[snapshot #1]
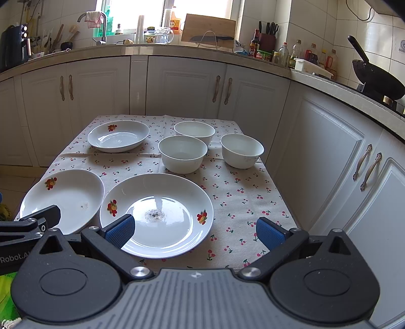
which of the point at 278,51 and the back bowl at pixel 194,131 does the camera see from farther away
The point at 278,51.
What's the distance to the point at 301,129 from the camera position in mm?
About 807mm.
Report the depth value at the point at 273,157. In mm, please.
About 1088mm.
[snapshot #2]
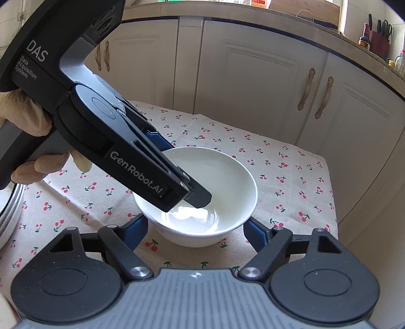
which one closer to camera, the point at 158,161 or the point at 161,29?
The point at 158,161.
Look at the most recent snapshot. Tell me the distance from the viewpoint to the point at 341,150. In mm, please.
About 493mm.
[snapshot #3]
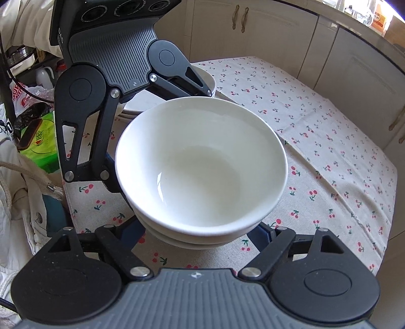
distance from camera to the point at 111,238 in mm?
About 80mm.
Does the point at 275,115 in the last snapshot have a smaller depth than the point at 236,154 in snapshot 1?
Yes.
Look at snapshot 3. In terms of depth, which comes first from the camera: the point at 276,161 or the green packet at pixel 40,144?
The point at 276,161.
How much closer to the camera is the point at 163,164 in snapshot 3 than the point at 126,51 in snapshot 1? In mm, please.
532mm.
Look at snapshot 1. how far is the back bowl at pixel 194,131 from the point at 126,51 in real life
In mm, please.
About 545mm.
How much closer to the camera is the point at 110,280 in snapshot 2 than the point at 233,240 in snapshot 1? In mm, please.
239mm.
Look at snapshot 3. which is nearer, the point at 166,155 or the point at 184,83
The point at 166,155.
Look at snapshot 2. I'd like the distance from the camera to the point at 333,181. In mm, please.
About 573mm.
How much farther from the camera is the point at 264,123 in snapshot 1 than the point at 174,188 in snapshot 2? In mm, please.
900mm.
